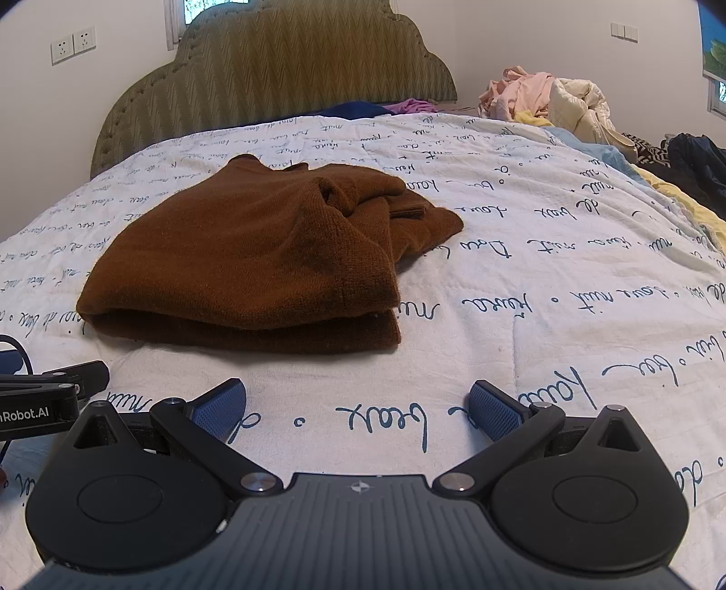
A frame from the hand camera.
the spot at pixel column 201, row 350 observed depth (m): 0.167
range to the spot at pixel column 159, row 312 (m): 0.156
camera proximity the spot at pixel column 436, row 301 vs the spot at pixel column 533, row 46: spot at pixel column 436, row 301
the spot at pixel column 537, row 304 observed depth (m): 0.184
